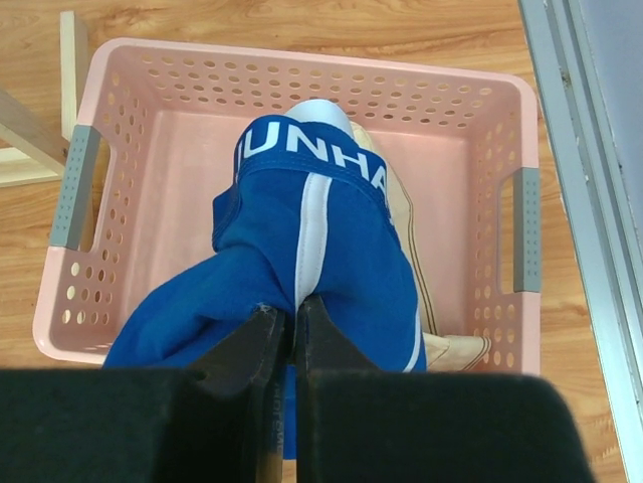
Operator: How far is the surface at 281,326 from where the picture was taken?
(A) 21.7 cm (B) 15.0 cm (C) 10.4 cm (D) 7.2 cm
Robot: C
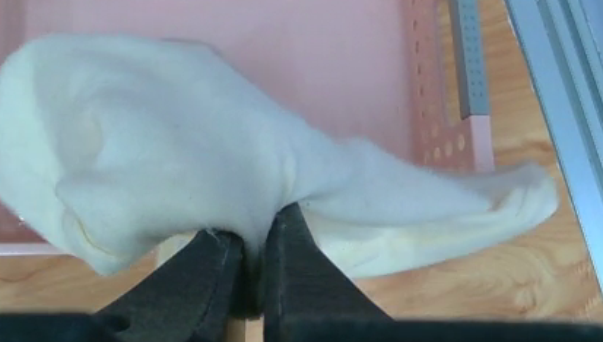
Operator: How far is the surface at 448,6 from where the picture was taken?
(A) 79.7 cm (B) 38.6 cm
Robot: B
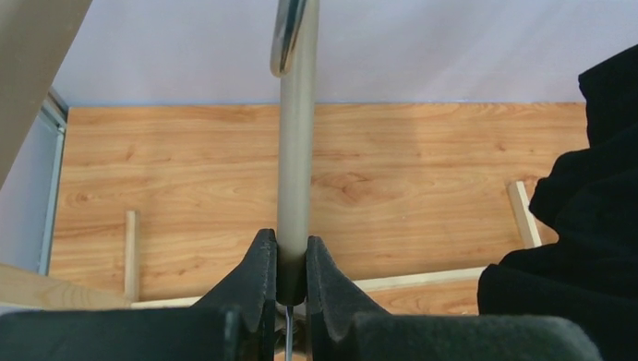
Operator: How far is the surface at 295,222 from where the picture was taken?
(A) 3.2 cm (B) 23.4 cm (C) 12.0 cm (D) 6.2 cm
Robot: C
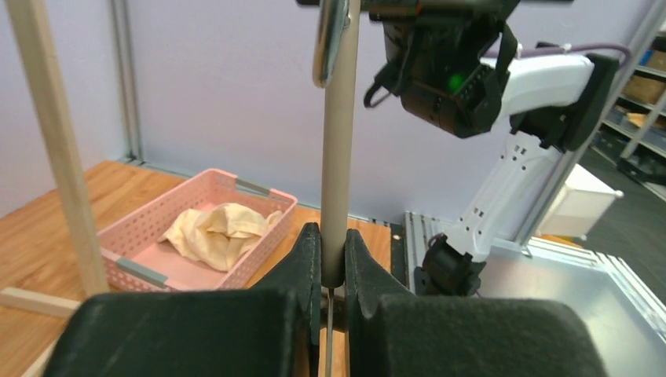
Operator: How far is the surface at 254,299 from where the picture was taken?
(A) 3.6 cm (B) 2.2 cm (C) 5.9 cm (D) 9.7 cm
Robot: A
